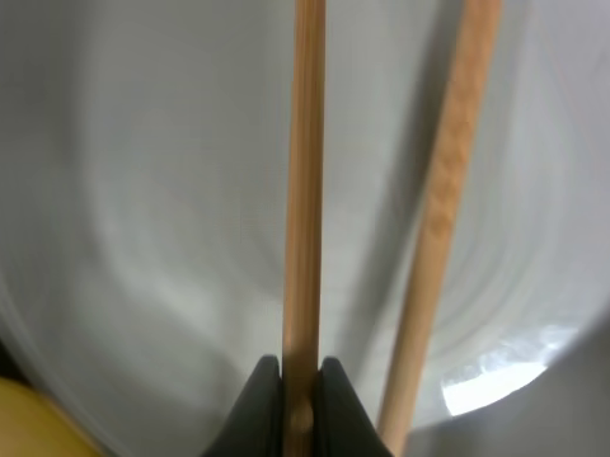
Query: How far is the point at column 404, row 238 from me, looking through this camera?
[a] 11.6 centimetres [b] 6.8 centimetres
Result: a
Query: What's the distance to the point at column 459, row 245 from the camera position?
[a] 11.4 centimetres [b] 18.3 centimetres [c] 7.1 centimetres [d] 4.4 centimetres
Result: a
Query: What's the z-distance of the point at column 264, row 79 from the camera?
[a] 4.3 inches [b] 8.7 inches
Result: a
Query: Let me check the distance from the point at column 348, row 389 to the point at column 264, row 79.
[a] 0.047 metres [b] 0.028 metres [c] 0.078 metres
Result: c
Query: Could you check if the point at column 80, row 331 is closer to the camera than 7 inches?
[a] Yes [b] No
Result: a
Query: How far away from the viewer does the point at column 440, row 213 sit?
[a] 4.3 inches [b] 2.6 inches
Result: a
